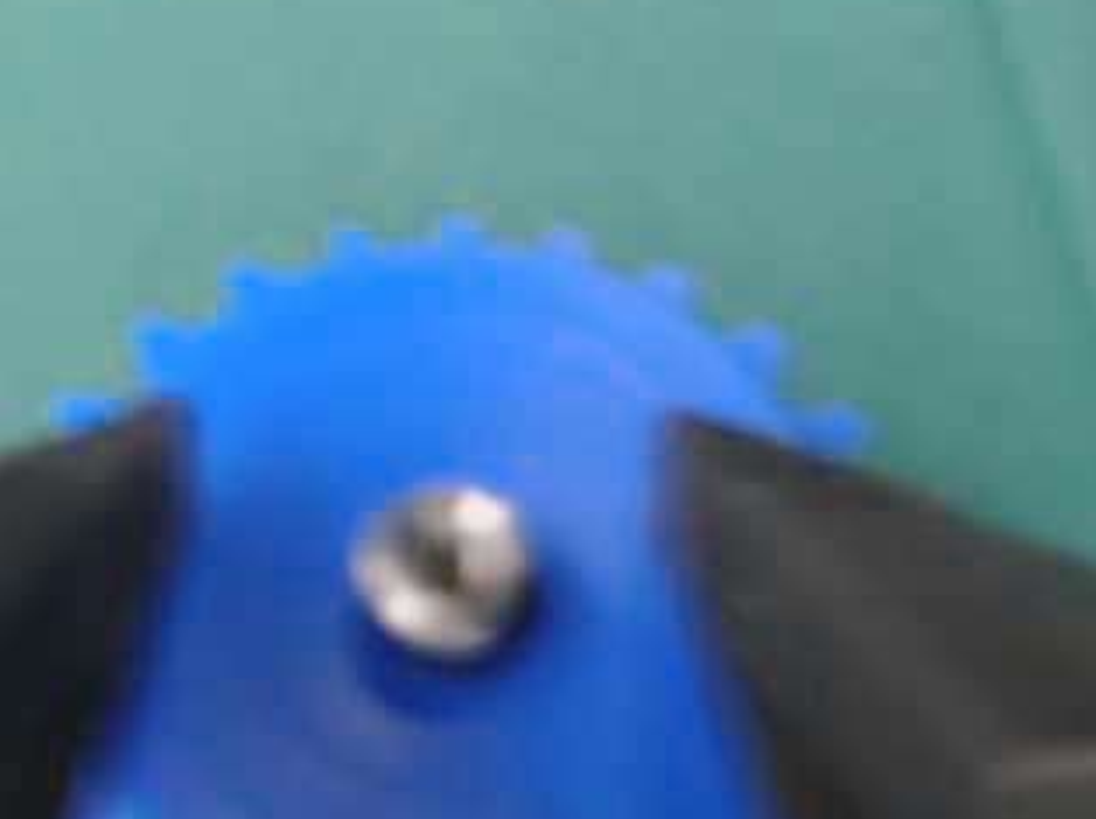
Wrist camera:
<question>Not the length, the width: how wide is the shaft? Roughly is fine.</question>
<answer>13mm</answer>
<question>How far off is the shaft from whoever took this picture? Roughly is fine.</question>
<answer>164mm</answer>
